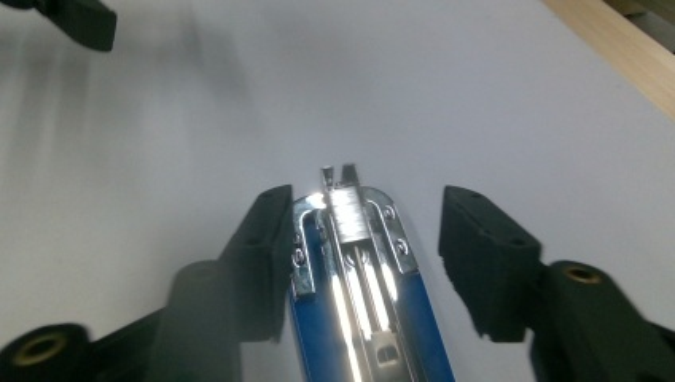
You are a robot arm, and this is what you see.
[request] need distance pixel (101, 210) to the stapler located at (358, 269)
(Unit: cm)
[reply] 13.6 centimeters
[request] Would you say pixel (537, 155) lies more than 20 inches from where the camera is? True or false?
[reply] false
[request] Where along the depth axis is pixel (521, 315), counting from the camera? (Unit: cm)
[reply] 7.3 centimeters
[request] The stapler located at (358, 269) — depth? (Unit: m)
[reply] 0.133 meters
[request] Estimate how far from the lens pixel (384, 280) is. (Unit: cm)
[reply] 13.0 centimeters
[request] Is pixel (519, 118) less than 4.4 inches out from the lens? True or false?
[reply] false
